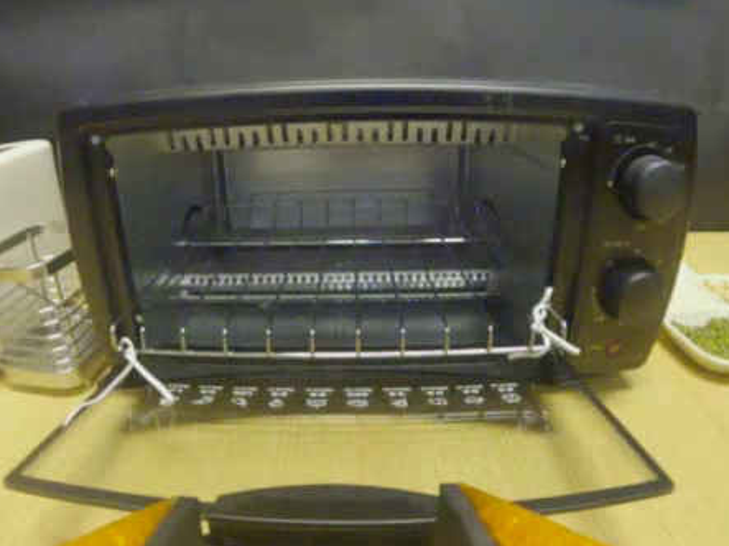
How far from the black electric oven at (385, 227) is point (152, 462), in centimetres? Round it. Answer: 32 cm
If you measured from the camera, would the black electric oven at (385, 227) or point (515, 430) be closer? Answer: Point (515, 430) is the nearer one.
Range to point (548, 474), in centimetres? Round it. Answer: Looks like 25 cm.
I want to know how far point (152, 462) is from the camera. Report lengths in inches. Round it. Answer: 10 in or so.
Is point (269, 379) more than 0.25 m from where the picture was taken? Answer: Yes
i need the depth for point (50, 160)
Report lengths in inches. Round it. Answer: Looks like 16 in.
